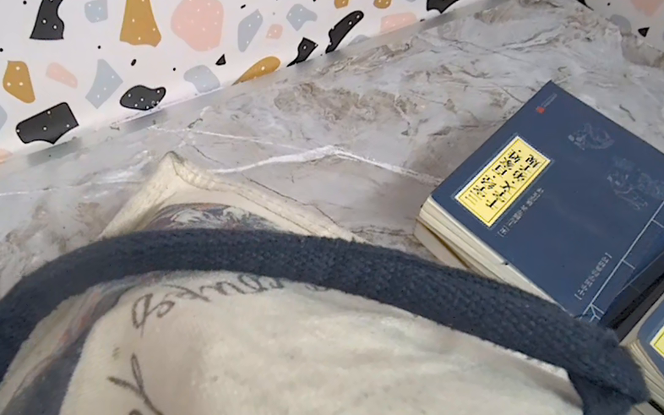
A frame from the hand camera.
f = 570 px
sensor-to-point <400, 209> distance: 50.6 centimetres
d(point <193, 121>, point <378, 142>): 17.8 centimetres
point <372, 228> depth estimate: 48.7 centimetres
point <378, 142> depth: 56.2 centimetres
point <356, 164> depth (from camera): 53.9 centimetres
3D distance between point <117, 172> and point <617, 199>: 39.5 centimetres
